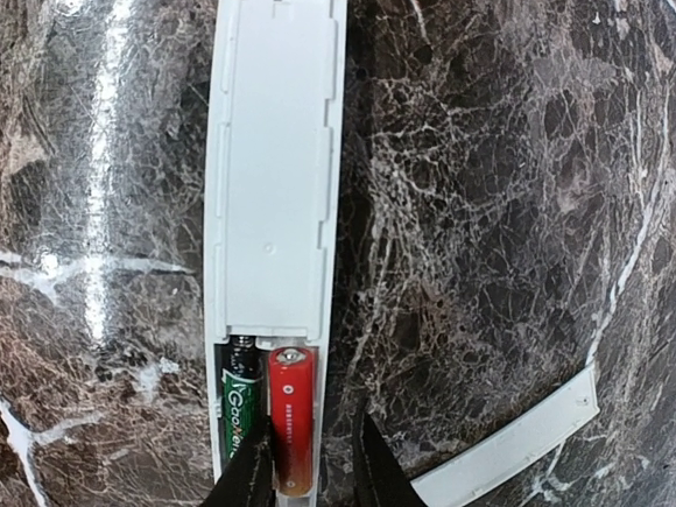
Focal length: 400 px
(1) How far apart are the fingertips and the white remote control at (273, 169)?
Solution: 6.6 cm
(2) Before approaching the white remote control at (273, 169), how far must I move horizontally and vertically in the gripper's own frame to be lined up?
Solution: left by 0.8 cm, up by 6.2 cm
